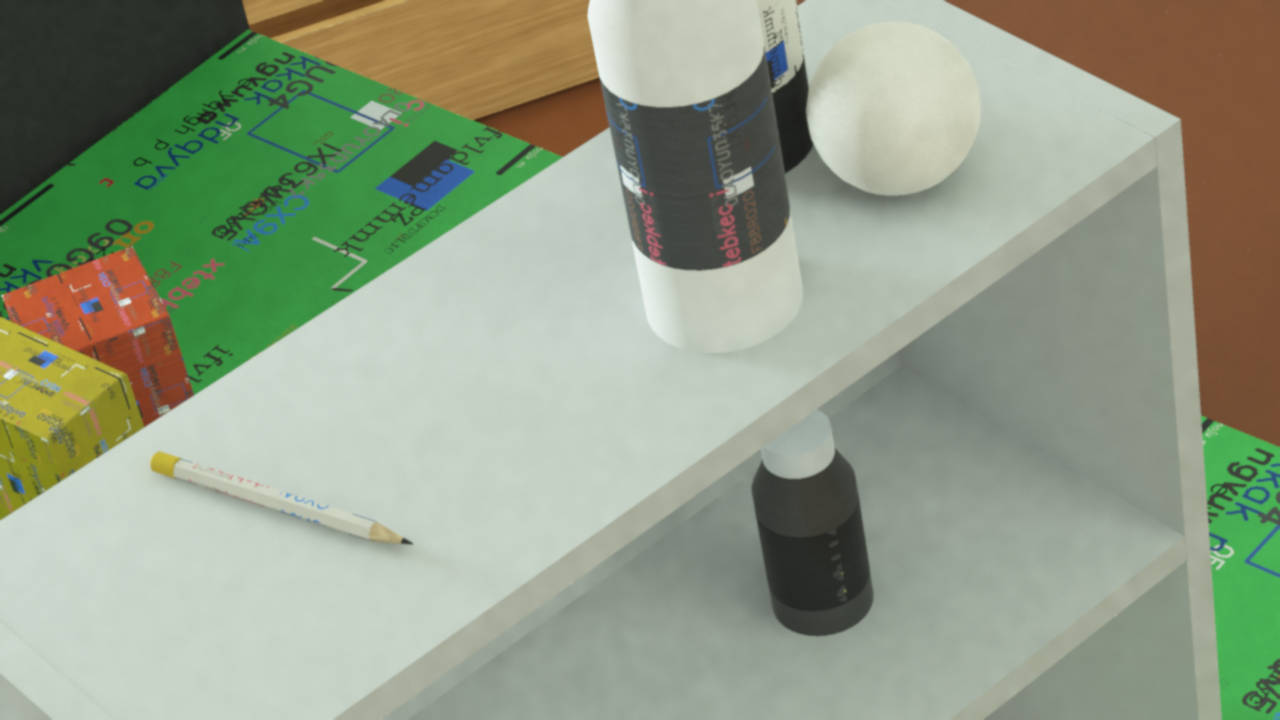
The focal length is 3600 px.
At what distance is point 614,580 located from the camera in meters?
1.569

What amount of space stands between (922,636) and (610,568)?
0.477ft

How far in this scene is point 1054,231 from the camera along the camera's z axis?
1.381m

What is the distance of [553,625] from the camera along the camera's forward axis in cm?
155.4

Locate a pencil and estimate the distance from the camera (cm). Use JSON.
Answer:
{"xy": [273, 499], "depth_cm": 130.5}

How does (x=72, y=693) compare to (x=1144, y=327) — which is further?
(x=1144, y=327)

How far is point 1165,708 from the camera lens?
1626mm

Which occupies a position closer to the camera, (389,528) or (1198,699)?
(389,528)

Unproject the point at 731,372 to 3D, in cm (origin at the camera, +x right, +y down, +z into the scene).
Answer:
(3.4, 0.5, 133.1)

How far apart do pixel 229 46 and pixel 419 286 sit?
97.4 cm

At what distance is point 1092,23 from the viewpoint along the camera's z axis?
11.003ft

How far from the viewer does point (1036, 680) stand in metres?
1.707

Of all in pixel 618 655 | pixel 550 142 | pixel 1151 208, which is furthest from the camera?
pixel 550 142

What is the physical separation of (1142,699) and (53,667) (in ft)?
1.885

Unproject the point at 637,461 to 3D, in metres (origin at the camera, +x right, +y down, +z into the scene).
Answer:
(-0.001, 0.037, 1.301)

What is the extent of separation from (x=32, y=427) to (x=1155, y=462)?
0.514 m

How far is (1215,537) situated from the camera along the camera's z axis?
1.860m

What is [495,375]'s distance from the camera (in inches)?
53.16
